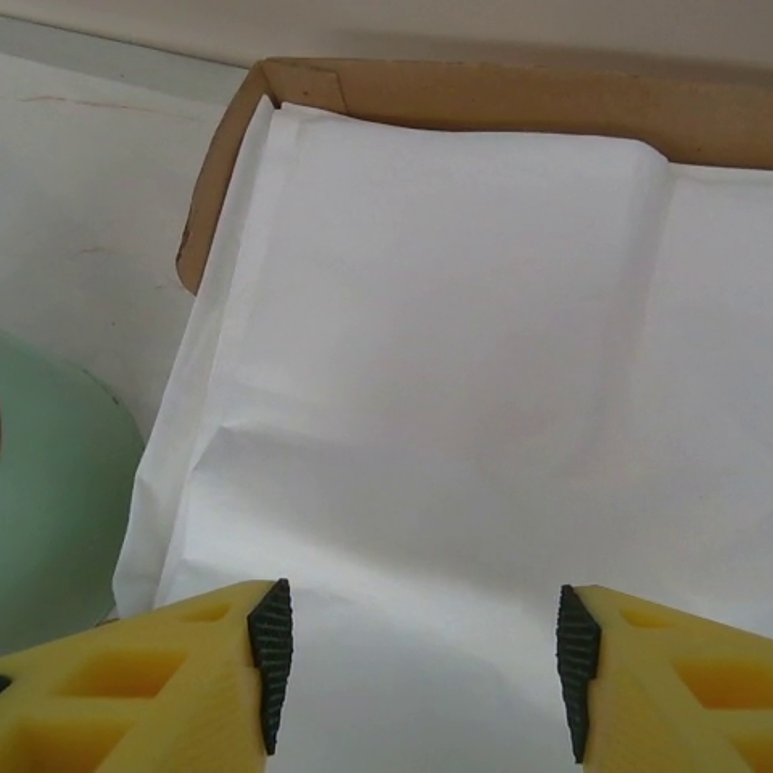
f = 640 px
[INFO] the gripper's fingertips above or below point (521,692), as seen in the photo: above
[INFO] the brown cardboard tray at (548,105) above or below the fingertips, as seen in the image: above
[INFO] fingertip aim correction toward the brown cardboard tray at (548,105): right by 32 millimetres, up by 64 millimetres
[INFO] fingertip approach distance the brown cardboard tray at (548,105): 111 millimetres
